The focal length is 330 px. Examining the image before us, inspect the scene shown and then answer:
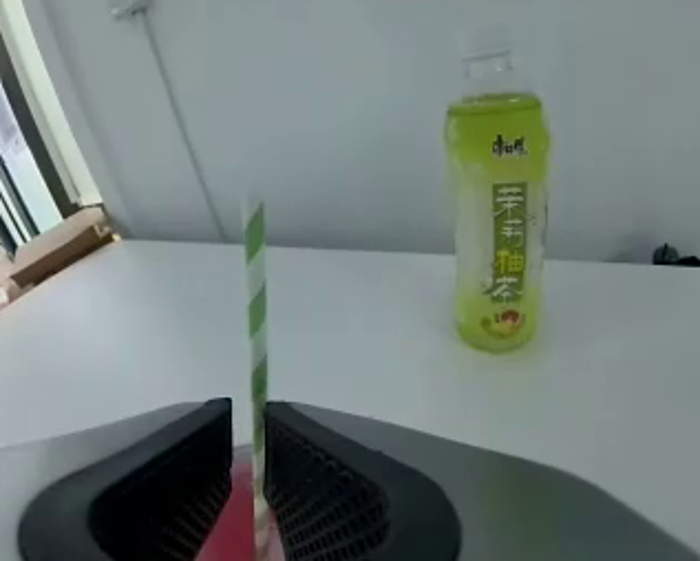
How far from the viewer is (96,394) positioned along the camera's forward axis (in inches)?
11.06

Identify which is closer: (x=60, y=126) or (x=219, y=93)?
(x=219, y=93)

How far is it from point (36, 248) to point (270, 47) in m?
0.800

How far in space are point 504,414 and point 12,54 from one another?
6.614 feet

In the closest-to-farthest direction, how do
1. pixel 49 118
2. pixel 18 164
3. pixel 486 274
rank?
pixel 486 274
pixel 49 118
pixel 18 164

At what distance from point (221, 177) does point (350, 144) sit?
0.259 meters

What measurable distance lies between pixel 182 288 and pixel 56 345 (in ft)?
0.687

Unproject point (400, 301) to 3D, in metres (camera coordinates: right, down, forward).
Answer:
(0.049, 0.020, 0.337)

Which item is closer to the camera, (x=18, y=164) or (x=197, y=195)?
(x=197, y=195)

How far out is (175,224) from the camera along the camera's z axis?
68.4cm

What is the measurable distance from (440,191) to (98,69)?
715mm

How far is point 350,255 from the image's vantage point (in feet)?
1.406

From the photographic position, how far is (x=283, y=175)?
0.536 meters

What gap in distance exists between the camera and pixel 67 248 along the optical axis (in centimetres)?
61.1

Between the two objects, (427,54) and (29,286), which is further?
(29,286)

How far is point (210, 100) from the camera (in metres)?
0.481

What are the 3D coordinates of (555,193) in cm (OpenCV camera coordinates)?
(28.5, -10.8, 44.1)

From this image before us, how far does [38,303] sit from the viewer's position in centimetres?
46.7

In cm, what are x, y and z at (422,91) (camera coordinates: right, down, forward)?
(10.6, -24.0, 40.7)

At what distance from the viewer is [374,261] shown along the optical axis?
15.94 inches

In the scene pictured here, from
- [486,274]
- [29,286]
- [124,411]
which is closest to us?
[486,274]

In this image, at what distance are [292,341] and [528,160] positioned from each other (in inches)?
9.44

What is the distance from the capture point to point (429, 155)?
0.458m
